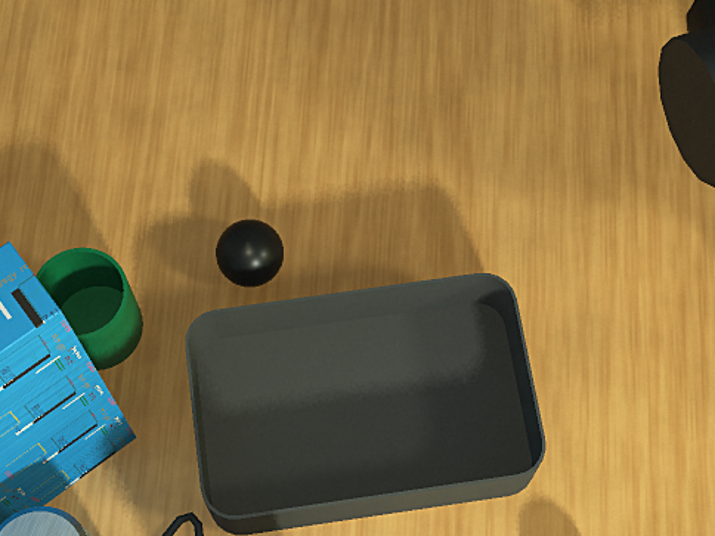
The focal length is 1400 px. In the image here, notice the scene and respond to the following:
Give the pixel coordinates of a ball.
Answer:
(250, 253)

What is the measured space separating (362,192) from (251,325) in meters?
0.143

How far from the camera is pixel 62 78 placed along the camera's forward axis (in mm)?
1120

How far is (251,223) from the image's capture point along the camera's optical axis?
1.028 metres

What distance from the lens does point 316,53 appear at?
3.703 ft

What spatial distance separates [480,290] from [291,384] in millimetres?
155

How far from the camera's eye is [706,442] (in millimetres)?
1018

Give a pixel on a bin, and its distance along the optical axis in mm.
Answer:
(362,403), 1024 mm

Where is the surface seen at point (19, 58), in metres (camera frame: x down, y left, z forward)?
(-0.169, 0.273, 1.126)

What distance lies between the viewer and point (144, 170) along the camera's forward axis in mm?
1092

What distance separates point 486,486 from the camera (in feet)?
3.142

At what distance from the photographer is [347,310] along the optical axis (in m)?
1.025

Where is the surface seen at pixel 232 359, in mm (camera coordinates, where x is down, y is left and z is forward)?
(67, 92, 1035)

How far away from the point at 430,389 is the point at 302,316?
0.108 metres

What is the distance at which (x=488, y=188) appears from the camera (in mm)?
1088
